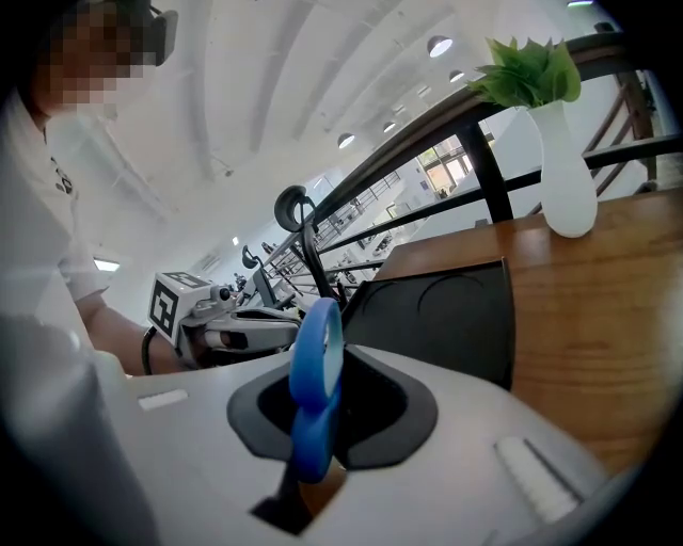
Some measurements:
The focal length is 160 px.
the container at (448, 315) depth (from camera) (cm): 16
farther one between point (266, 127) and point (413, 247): point (266, 127)
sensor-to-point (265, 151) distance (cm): 363
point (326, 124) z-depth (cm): 403
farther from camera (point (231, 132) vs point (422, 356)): point (231, 132)
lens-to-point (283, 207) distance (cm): 53
